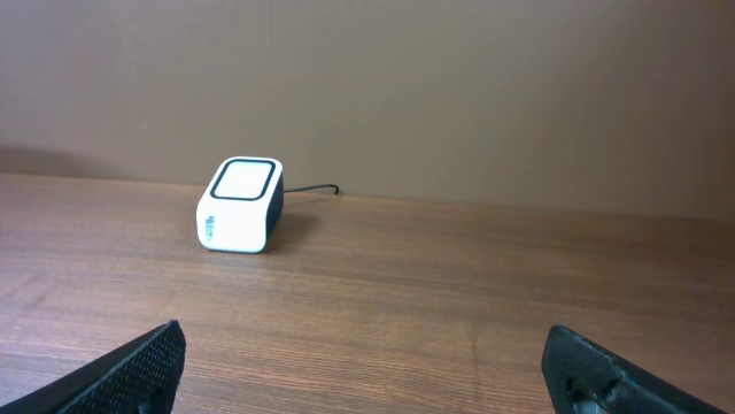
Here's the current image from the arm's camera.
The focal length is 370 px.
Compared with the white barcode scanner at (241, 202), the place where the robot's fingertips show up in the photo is lower.
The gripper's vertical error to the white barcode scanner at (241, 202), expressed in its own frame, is 0.115 meters down.
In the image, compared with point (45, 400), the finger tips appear higher.
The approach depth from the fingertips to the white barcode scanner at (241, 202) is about 0.343 meters.
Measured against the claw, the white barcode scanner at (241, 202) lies left.
